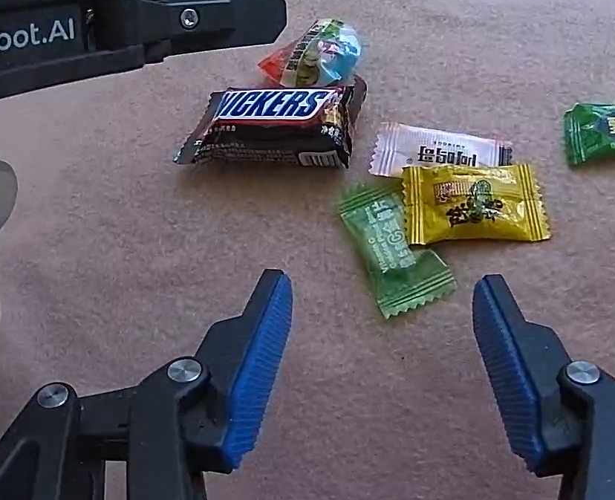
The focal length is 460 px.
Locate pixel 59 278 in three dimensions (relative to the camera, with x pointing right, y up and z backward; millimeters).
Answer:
(-114, -18, -189)

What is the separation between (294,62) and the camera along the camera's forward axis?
176mm

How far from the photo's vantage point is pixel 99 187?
0.204m

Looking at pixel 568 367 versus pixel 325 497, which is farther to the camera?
pixel 325 497

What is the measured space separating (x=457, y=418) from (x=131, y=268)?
0.133 meters

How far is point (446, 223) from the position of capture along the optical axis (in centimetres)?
13.7

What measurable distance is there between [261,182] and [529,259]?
102 mm

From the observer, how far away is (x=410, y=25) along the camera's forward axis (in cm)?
18.7

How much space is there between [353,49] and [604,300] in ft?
0.445

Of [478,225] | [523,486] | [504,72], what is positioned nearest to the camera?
[523,486]

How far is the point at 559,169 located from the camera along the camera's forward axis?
5.46 inches

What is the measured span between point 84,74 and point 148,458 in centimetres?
6.2

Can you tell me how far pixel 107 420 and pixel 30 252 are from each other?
0.164m

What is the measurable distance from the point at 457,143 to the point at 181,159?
109 millimetres

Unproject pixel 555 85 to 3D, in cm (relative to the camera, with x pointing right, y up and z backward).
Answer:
(9.6, 6.2, -15.1)

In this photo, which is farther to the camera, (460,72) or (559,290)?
(460,72)

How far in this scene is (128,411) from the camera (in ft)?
0.254

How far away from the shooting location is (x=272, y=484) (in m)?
0.129

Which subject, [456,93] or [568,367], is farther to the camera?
[456,93]

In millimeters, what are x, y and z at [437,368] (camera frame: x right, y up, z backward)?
(37, -36, -129)

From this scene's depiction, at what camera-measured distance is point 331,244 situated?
0.512ft

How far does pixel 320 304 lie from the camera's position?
0.149 m

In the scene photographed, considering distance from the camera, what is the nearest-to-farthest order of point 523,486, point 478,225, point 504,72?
1. point 523,486
2. point 478,225
3. point 504,72
